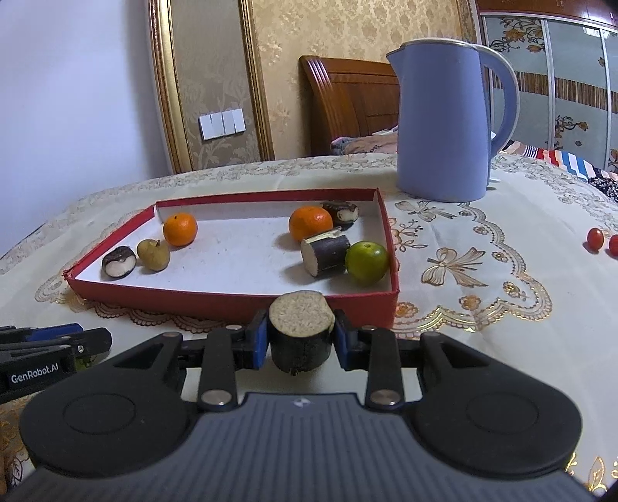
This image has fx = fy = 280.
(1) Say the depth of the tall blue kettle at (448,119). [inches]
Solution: 12.5 in
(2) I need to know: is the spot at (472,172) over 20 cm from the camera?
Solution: Yes
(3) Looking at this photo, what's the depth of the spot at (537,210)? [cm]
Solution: 30.4 cm
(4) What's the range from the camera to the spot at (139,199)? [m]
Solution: 0.554 m
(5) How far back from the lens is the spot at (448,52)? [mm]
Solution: 276 mm
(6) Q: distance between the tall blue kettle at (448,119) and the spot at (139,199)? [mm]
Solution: 597 mm
